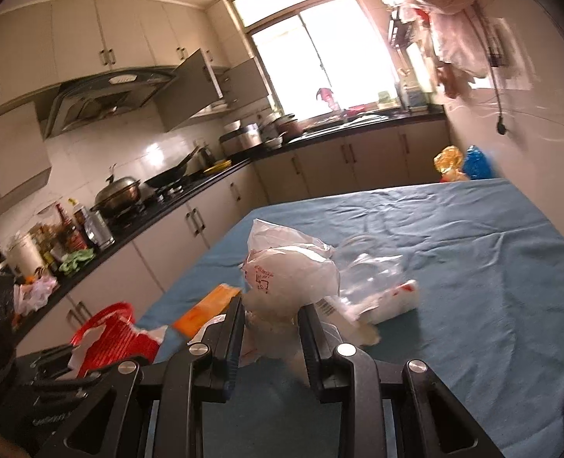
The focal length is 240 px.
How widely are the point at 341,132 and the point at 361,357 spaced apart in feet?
5.157

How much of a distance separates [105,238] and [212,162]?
1262mm

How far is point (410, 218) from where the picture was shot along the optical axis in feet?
1.222

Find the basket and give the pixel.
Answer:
(115, 313)

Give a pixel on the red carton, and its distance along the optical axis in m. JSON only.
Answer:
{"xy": [117, 343], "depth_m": 0.164}

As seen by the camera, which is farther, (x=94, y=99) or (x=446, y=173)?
(x=94, y=99)

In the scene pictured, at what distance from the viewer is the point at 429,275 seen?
24.6cm

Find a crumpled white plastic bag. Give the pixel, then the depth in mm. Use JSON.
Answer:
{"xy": [292, 277], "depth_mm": 104}

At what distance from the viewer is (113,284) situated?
0.793 metres

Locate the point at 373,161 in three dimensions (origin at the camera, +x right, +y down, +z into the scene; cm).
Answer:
(59.6, -44.6, 143.7)

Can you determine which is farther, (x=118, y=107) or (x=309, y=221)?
(x=118, y=107)

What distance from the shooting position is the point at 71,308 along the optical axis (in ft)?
1.972

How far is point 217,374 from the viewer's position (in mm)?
65

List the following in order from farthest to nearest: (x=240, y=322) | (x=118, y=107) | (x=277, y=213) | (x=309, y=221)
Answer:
(x=118, y=107)
(x=277, y=213)
(x=309, y=221)
(x=240, y=322)

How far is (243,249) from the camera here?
1.584 ft

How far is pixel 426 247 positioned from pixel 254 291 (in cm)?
28.7

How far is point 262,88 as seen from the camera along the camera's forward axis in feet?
6.434

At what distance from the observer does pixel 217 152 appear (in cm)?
216.5

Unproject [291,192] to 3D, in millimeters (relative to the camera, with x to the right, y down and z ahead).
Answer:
(75, -279, 1798)

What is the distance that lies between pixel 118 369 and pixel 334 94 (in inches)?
80.34
